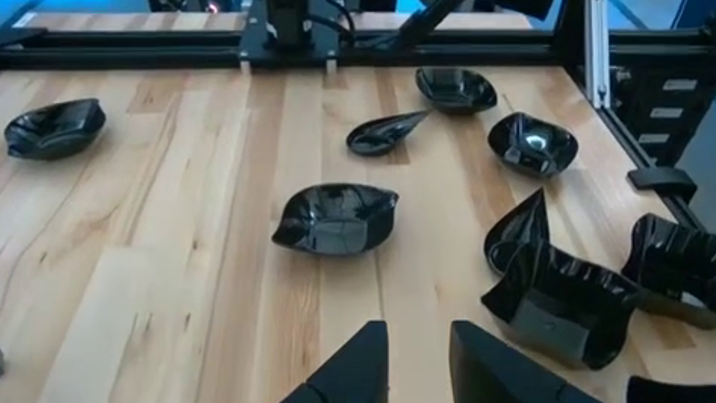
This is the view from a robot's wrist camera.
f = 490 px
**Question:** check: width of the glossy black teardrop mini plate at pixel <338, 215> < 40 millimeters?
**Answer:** no

